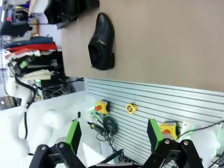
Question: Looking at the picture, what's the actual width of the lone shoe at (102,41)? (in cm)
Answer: It's about 10.4 cm across.

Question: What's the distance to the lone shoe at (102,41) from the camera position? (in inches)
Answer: Somewhere near 20.2 in.

